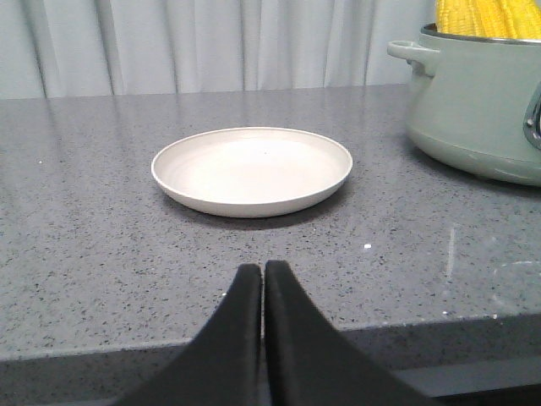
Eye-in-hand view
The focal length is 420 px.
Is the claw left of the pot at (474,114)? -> Yes.
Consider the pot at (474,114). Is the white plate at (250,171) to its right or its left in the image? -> Left.
